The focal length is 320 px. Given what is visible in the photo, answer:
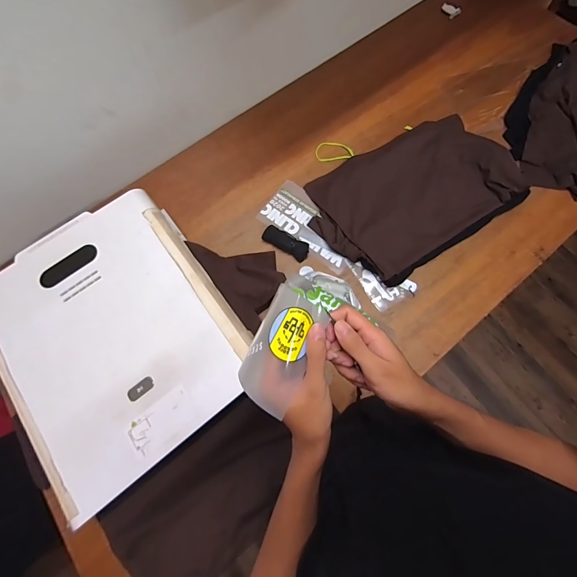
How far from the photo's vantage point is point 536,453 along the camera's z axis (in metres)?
0.349

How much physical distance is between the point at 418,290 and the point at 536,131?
0.593 metres

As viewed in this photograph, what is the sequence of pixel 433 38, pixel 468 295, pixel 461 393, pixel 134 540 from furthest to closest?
pixel 461 393, pixel 433 38, pixel 468 295, pixel 134 540

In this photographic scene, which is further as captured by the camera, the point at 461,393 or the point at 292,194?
the point at 461,393

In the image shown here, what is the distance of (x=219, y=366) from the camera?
61.5 centimetres

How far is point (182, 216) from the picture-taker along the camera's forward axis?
894 mm

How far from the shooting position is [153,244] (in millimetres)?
678

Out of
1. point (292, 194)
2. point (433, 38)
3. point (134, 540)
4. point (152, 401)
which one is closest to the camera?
point (152, 401)

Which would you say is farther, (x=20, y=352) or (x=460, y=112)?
(x=460, y=112)

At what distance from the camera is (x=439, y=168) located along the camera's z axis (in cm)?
83.7

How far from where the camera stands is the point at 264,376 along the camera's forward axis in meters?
0.332

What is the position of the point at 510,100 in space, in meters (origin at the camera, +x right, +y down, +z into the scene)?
(0.710, -0.601, 0.919)

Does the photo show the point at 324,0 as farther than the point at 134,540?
Yes

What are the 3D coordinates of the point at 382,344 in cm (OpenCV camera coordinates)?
(9.8, 5.6, 33.0)

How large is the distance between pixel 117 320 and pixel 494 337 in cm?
158.1

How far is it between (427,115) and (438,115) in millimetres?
33

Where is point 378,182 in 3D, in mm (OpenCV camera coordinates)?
(261, -310, 877)

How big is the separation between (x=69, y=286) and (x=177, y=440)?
377mm

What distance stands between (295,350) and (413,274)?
0.590 meters

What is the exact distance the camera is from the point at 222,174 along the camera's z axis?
3.049 feet

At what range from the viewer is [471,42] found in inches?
38.38

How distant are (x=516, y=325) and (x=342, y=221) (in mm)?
1264

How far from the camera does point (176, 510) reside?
690 mm
